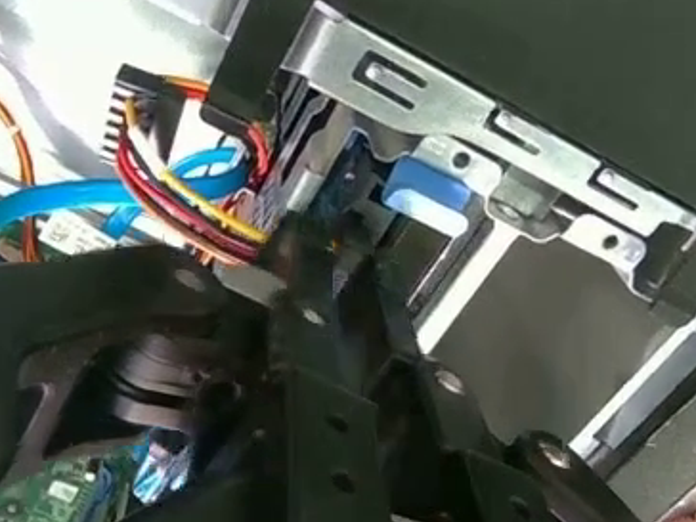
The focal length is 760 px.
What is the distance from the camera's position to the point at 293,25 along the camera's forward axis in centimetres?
12.2

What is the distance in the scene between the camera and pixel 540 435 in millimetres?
123

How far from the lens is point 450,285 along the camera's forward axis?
0.534 feet

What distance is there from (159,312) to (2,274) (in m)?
0.021

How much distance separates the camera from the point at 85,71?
0.287 meters

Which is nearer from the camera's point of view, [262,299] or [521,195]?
[262,299]

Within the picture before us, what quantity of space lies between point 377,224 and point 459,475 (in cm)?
6.8

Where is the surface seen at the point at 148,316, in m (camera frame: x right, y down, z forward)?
(-0.026, 0.007, 0.099)

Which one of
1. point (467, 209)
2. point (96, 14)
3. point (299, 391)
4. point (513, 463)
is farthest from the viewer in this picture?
point (96, 14)

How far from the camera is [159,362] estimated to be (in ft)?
0.350

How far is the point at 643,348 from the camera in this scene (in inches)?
6.53

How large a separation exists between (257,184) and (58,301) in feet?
0.422

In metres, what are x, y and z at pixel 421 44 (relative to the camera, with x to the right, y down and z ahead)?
(0.011, -0.033, 0.120)

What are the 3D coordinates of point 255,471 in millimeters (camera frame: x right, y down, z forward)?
(-10, 24, 84)

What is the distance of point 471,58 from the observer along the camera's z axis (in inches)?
4.80

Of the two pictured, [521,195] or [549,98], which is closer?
[549,98]

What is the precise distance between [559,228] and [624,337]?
1.53 inches

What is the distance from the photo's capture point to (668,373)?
0.521ft

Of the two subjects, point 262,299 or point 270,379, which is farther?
point 262,299

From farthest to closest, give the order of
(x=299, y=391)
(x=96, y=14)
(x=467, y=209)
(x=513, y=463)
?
(x=96, y=14) > (x=467, y=209) > (x=513, y=463) > (x=299, y=391)

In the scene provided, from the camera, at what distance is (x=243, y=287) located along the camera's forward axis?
123mm

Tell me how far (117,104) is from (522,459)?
0.106 meters

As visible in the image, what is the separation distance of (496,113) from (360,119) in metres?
0.033
